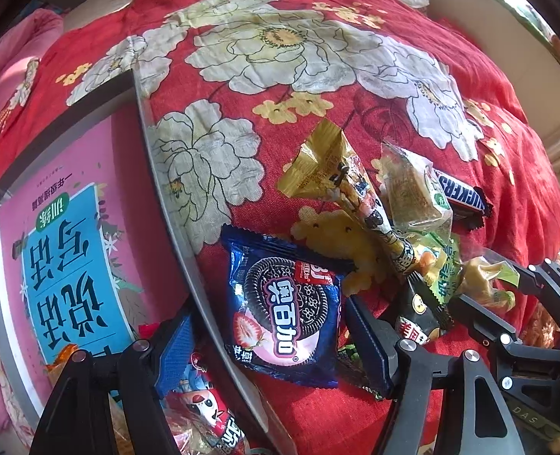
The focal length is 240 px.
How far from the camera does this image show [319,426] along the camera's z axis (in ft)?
0.337

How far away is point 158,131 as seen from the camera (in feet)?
0.487

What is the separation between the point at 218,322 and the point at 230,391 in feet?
0.111

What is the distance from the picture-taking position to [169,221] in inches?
3.95

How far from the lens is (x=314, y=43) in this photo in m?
0.166

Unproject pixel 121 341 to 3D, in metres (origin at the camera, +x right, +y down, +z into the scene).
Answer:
(-0.098, 0.069, 0.109)

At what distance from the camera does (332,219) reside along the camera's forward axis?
0.129 m

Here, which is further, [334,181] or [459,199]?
[459,199]

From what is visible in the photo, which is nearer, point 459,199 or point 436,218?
point 436,218

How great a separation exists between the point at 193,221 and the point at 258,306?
6.6cm

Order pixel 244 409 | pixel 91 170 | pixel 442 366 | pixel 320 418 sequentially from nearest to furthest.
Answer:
pixel 442 366 → pixel 244 409 → pixel 320 418 → pixel 91 170

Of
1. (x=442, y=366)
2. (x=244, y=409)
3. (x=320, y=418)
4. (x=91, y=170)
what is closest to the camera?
(x=442, y=366)

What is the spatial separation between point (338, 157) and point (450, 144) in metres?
0.129

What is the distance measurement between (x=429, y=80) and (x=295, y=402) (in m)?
0.273

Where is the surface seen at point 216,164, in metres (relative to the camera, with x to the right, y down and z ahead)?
(-0.039, -0.039, 0.138)

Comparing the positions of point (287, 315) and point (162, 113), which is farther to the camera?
point (162, 113)

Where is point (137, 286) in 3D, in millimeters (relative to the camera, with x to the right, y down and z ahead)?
(-84, 34, 118)

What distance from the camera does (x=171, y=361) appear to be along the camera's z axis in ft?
0.224

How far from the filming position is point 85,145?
5.50 inches

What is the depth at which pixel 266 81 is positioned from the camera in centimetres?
15.3

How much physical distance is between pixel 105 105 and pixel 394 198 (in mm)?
225

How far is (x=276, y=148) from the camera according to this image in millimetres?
137

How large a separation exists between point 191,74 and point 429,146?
0.646 feet
